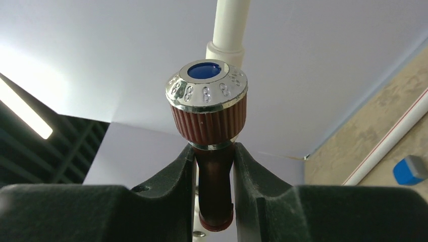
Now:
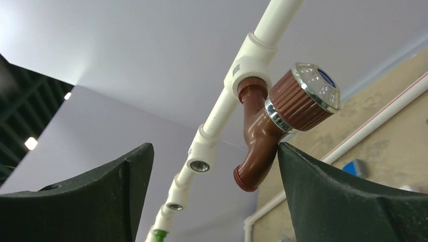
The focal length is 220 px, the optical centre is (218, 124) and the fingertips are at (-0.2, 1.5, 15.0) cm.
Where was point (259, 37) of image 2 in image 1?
[217, 45]
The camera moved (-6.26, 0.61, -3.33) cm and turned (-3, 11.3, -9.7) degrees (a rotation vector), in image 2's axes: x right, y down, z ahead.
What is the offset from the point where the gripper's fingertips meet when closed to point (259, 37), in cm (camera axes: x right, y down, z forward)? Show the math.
In image 1: (217, 45)
Lens distortion: small
With the camera's turn undone = (217, 45) rotated by (3, -11.3, 9.7) degrees = (188, 28)
Disparity in x = 188 - 259 = -71 px
Pixels from centre = 188 - 218 = -30 px
Depth = (focal length * move right - pixels from centre * move ahead) / disparity = (220 * (-6.26) - (-30) * (-3.33)) / (-71) = (-1377.2 - 99.9) / (-71) = -1477.1 / (-71) = 20.8 cm
Right of the camera = (x - centre x) * depth / focal length = (259 - 218) * 20.8 / 220 = 3.9 cm
Down from the camera = (y - centre y) * depth / focal length = (37 - 124) * 20.8 / 220 = -8.2 cm
From the fingertips = (right, down, depth) - fingertips = (3.9, -8.2, 20.8) - (-0.2, 1.5, 15.0) = (4.1, -9.7, 5.8) cm
Between the fingers? no
